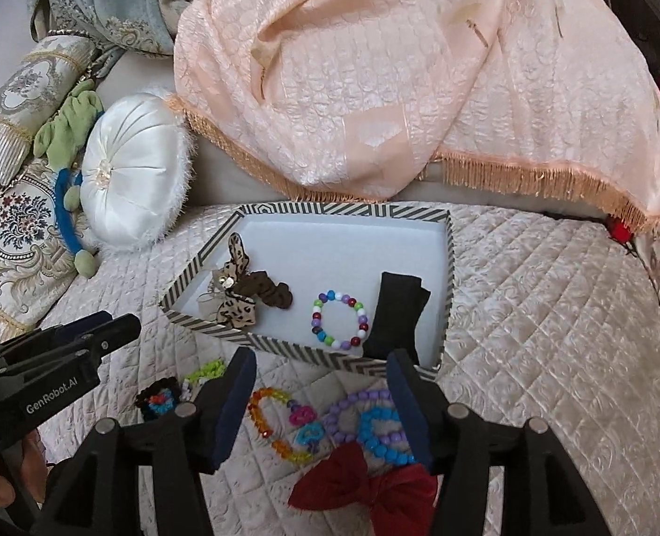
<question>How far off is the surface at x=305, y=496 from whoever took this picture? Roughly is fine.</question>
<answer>about 15 cm</answer>
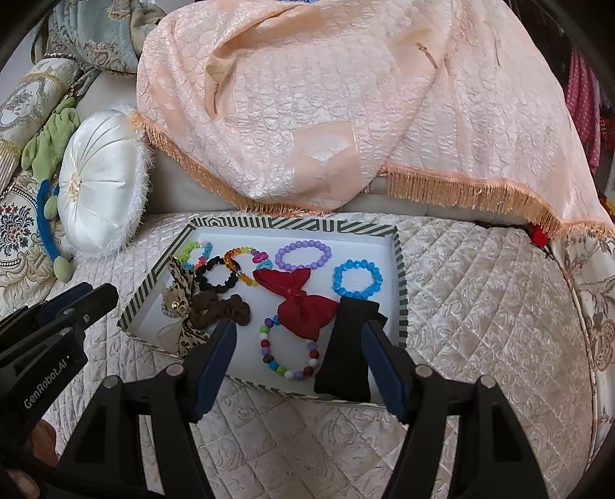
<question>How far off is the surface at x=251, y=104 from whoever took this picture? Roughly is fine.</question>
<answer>about 33 cm</answer>
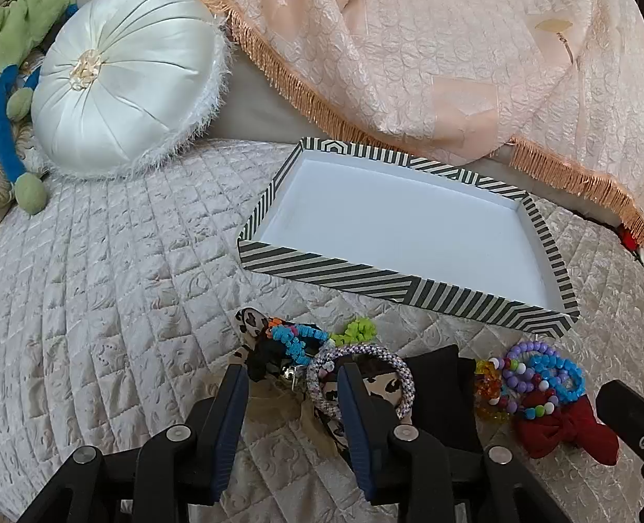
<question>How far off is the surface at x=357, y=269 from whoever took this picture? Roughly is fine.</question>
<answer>about 25 cm</answer>
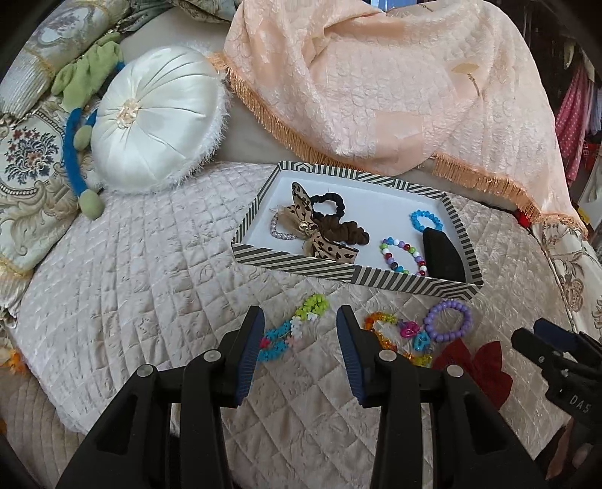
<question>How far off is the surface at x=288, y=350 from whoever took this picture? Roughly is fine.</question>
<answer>about 21 cm</answer>
